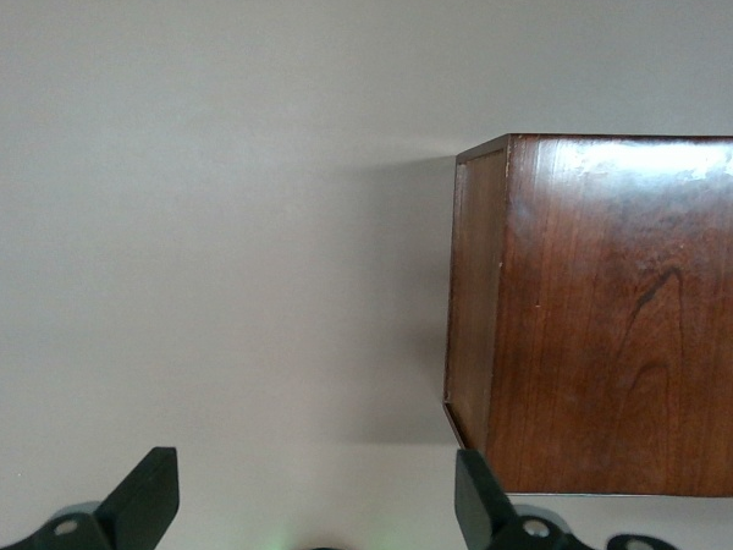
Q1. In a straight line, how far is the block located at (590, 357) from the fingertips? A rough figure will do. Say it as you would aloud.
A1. thirty-six centimetres

